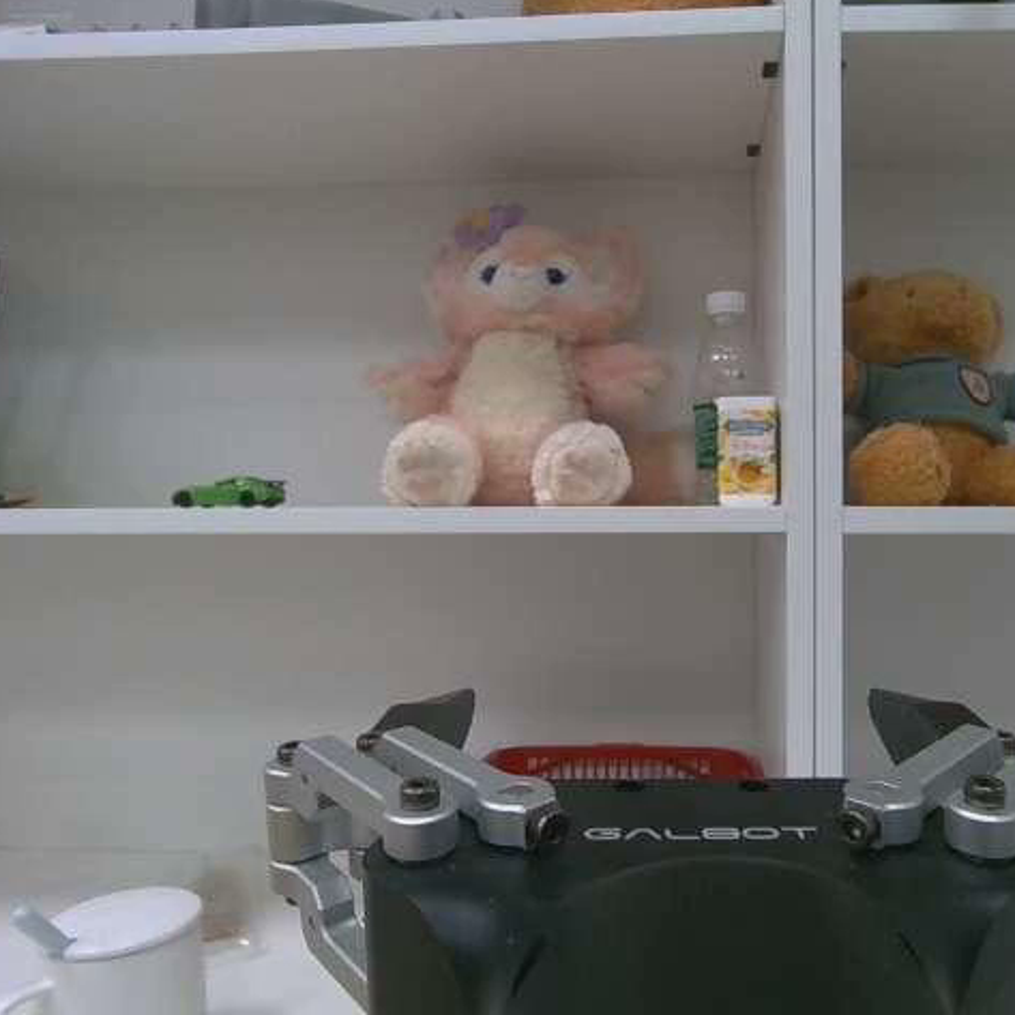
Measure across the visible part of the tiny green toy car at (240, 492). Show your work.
True size ≈ 8.1 cm
Endpoints: (174, 492), (284, 492)
Size in pixels = 284 - 174 = 110 px
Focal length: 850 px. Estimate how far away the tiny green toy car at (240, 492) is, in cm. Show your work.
Depth = focal length · true size / size in pixels = 850 · 8.1 / 110 = 62.6 cm
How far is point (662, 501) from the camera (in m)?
0.755
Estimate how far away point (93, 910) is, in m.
0.516
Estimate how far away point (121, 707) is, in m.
0.844
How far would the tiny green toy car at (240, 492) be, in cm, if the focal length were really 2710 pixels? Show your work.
Depth = focal length · true size / size in pixels = 2710 · 8.1 / 110 = 199.6 cm
